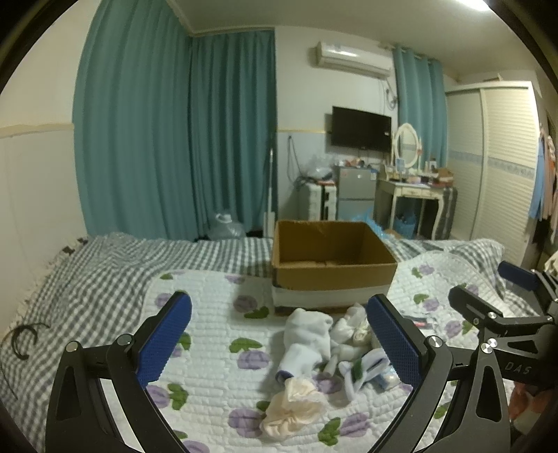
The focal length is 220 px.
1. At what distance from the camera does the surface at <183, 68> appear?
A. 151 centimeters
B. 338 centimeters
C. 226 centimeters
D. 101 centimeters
A. 151 centimeters
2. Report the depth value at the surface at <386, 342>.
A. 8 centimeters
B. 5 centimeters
A. 8 centimeters
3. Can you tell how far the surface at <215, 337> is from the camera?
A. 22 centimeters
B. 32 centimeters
B. 32 centimeters
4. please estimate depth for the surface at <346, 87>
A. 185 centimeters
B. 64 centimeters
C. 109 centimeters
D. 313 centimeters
A. 185 centimeters
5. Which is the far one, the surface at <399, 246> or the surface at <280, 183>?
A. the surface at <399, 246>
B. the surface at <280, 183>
B. the surface at <280, 183>
